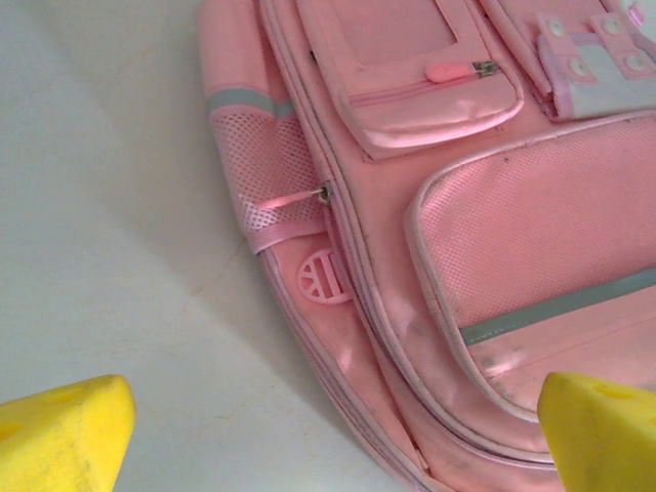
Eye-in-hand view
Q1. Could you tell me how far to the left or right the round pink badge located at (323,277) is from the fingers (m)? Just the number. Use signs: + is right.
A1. -0.005

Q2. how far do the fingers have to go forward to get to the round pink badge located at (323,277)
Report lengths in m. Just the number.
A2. 0.132

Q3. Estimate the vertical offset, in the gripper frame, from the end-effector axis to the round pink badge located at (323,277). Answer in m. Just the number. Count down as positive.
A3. 0.045

